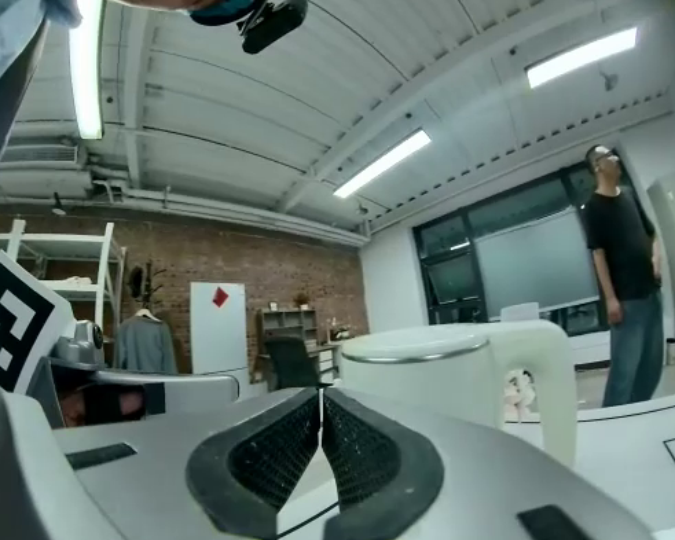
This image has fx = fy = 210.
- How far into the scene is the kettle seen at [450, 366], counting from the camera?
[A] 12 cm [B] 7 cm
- A
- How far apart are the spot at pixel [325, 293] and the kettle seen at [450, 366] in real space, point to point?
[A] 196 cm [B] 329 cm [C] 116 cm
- B
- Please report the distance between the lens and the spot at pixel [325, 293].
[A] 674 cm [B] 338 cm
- B
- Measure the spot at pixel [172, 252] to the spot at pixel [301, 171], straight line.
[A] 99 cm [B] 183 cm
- B
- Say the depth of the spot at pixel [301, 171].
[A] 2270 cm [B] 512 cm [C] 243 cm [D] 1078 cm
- C
